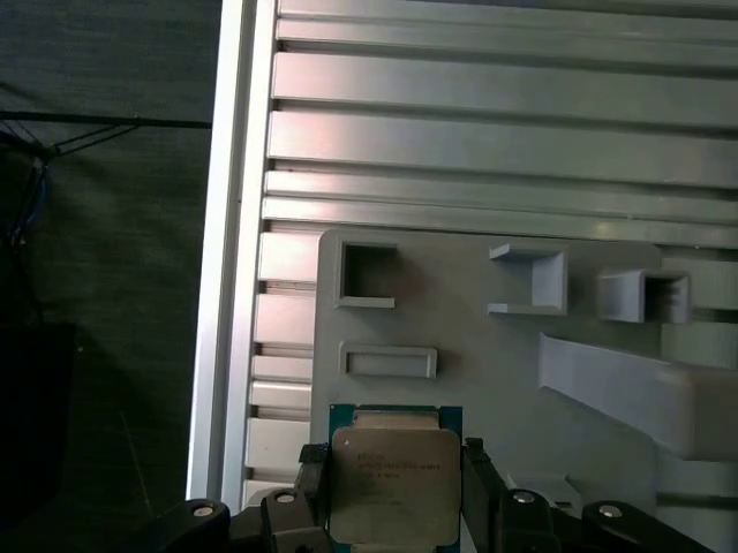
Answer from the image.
the spot at pixel (479, 532) depth:
12 centimeters.
the grey plastic tray at (497, 368) camera range:
29 centimeters.
deeper object, the spot at pixel (117, 480) vs the spot at pixel (664, 63):
The spot at pixel (117, 480).
camera range to the spot at pixel (662, 101):
30 centimeters.
the spot at pixel (644, 222) depth from viewpoint:
29 centimeters.
